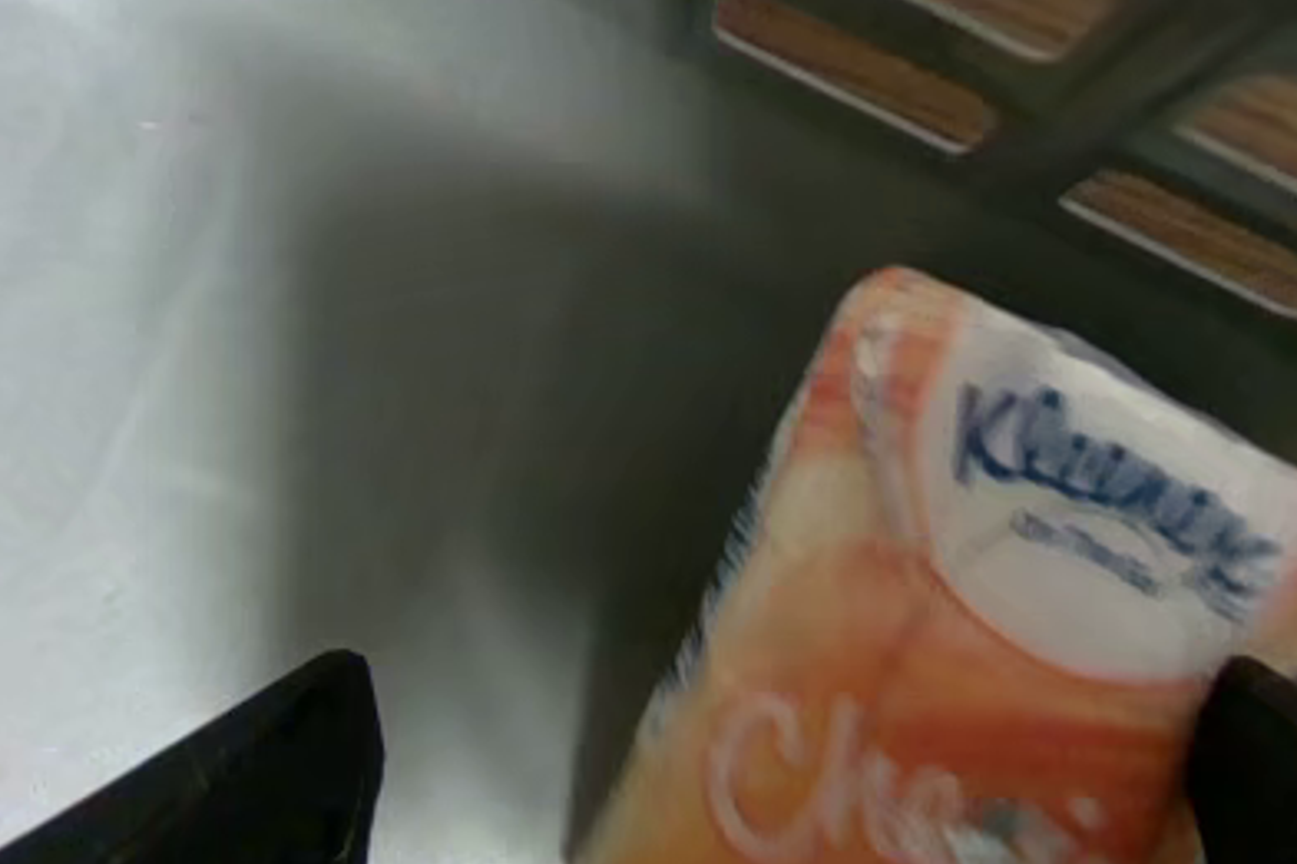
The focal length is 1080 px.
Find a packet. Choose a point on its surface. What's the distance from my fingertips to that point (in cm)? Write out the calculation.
Where the fingertips would meet: pixel (769, 718), depth ≈ 9.5 cm
Packet: pixel (1024, 544), depth ≈ 8.6 cm
Ahead = object depth - fingertip depth = 8.6 - 9.5 = -0.9 cm
Right of the fingertips ≈ 2.0 cm
Down from the fingertips ≈ -1.7 cm
Distance = √(ahead² + right² + down²) = √((-0.9)² + 2.0² + (-1.7)²) = 2.8 cm
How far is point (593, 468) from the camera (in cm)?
11.3
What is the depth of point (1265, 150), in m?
0.076
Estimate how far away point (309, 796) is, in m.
0.086
